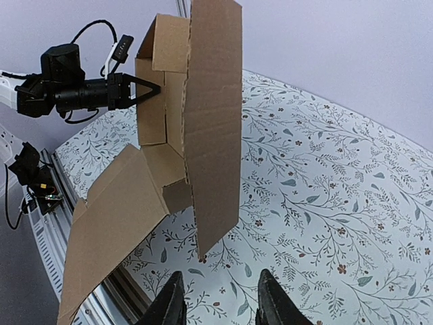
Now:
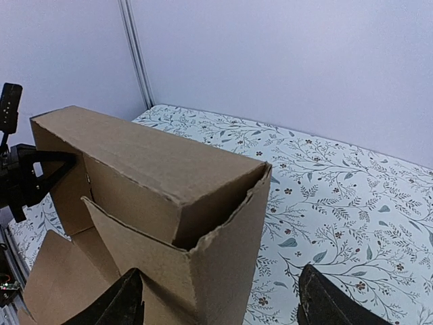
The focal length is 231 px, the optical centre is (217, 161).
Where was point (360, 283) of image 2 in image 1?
[342, 228]
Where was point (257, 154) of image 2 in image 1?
[279, 109]
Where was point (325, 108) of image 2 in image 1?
[345, 80]
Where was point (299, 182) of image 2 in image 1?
[309, 137]
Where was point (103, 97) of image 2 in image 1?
hidden
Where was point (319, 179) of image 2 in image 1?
[328, 138]
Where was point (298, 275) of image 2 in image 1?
[291, 209]
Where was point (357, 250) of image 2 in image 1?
[346, 201]
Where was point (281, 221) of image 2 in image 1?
[286, 165]
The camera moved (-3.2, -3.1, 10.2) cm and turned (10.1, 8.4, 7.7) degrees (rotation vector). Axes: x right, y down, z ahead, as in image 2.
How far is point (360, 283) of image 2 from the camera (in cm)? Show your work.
Same point in image 1: (342, 228)
Lens distortion: too large to triangulate
Depth by eye ≈ 28.9 cm
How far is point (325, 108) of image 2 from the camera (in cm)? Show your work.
Same point in image 1: (345, 80)
Lens distortion: too large to triangulate
Depth by eye ≈ 54.9 cm
